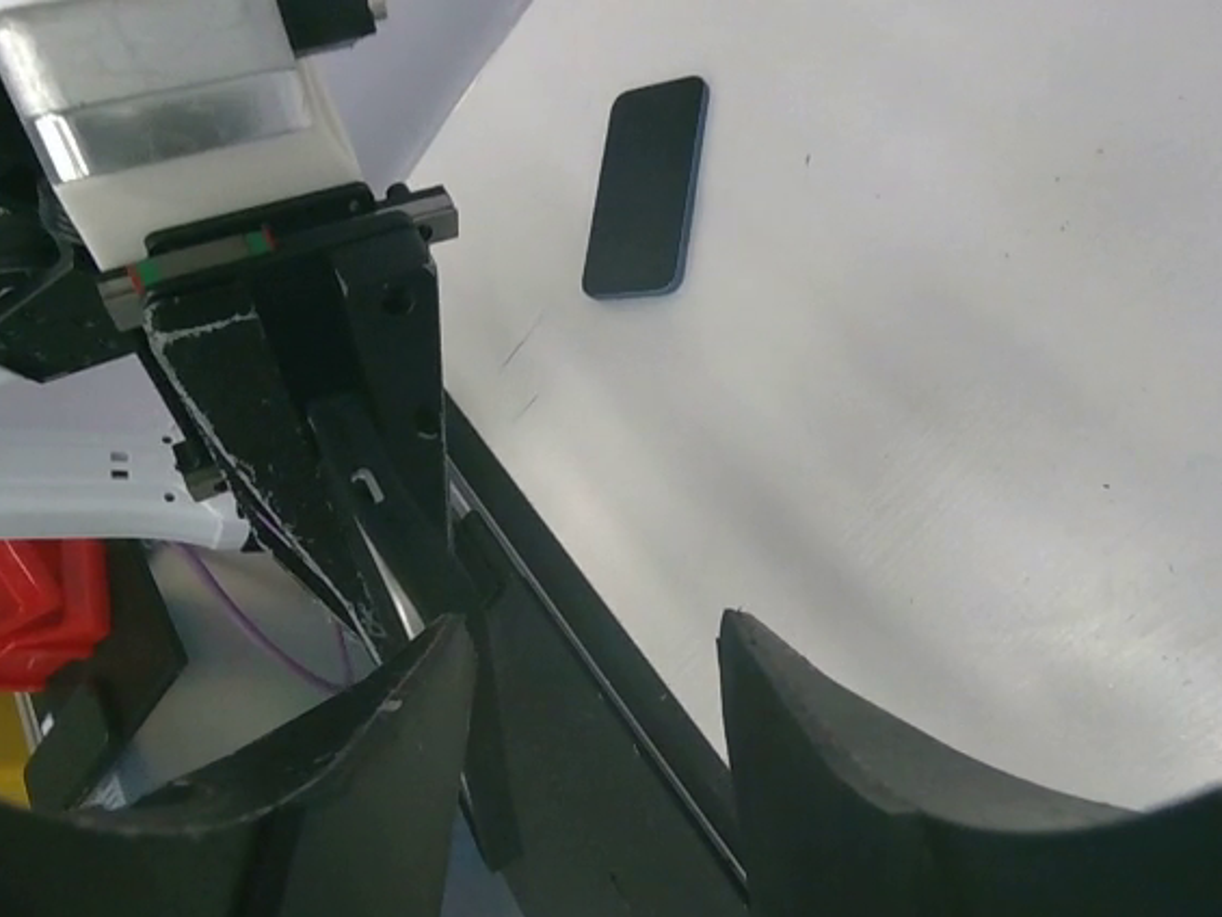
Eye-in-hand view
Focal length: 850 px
(1) What's your best estimate of how long the phone is?
Solution: 5.7 inches
(2) Depth reading at the phone?
Solution: 21.1 inches
